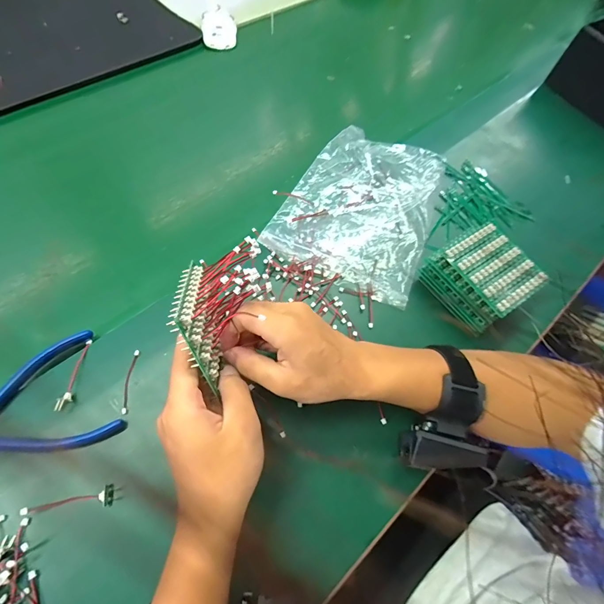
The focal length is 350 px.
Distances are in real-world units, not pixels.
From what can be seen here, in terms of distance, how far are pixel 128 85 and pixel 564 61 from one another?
741 millimetres

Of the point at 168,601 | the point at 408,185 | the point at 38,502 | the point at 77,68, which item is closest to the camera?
the point at 168,601

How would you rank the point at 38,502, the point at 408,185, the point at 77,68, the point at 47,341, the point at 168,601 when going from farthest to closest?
the point at 77,68
the point at 408,185
the point at 47,341
the point at 38,502
the point at 168,601

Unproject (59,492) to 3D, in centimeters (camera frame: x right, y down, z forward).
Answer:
(-19.3, 15.2, 28.0)

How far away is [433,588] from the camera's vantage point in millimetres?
392

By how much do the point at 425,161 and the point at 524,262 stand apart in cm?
20.0

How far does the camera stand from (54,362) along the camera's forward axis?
32.3 centimetres

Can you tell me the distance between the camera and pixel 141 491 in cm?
29.0

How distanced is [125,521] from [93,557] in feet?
0.096

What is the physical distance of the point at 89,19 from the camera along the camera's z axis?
1.987 ft

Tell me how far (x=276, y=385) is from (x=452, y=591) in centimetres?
33.5

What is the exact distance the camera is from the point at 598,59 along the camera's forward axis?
55.1 cm

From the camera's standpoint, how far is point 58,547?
26.6 centimetres

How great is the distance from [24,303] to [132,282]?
0.104m

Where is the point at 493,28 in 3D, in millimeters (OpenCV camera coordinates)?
(552, -787, 1011)

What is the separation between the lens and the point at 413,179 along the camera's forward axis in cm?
47.2

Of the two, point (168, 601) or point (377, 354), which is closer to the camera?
point (168, 601)

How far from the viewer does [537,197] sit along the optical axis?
1.581 feet

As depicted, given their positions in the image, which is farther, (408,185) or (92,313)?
(408,185)

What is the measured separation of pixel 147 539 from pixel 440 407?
25.7cm

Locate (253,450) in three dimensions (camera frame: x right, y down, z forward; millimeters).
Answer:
(-34, 103, 244)

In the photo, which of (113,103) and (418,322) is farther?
(113,103)

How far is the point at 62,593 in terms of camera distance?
0.837 feet
